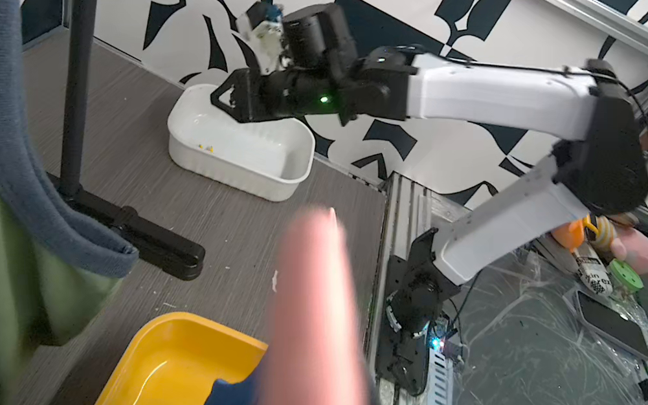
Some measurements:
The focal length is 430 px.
Input: depth of pixel (525, 110)
I need it in m.
Output: Around 0.438 m.
Input: Tell me how far into the scene pixel (496, 323) sits, measured from the camera. I need it in m.
Output: 0.787 m or so.
Input: Which is closer: pixel (533, 323), pixel (225, 256)?
Output: Closer: pixel (225, 256)
